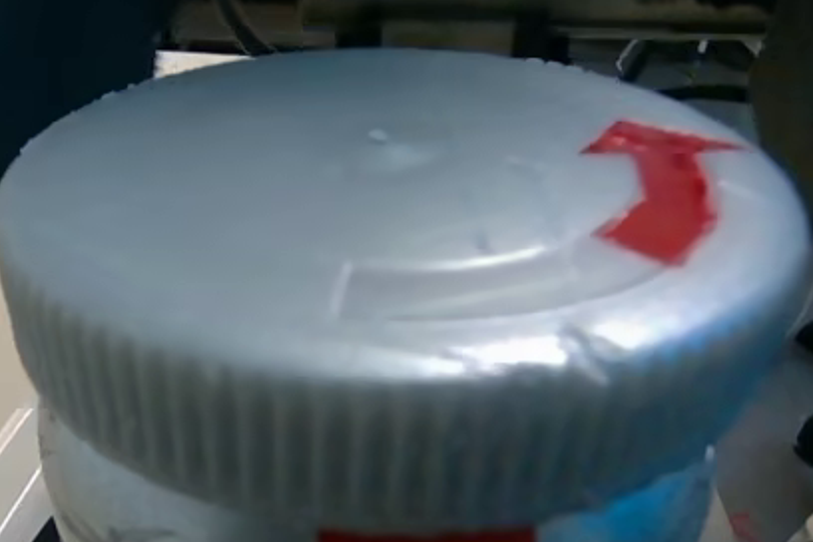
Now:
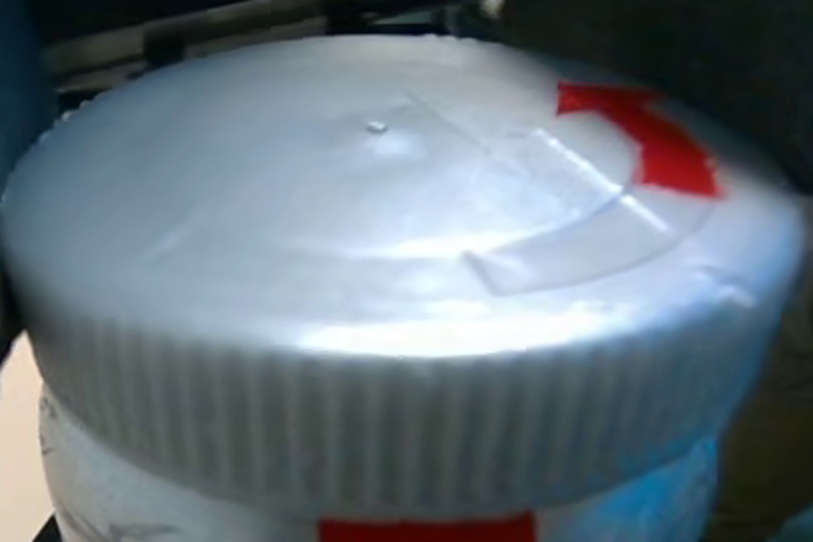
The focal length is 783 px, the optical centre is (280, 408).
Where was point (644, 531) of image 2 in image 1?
on the gripper
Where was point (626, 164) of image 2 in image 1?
moved
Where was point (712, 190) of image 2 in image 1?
moved
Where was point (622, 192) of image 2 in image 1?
moved
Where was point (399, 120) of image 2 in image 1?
moved
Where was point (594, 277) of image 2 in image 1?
moved
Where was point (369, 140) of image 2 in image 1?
moved
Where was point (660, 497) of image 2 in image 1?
on the gripper
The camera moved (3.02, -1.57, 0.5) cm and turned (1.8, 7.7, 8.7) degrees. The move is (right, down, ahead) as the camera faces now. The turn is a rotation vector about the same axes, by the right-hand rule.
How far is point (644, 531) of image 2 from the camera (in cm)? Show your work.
Same point in image 1: it moves with the camera, so can't triangulate
Estimated depth: about 6.2 cm
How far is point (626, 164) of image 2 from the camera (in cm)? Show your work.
Same point in image 1: it moved, so can't triangulate
Estimated depth: about 6.2 cm
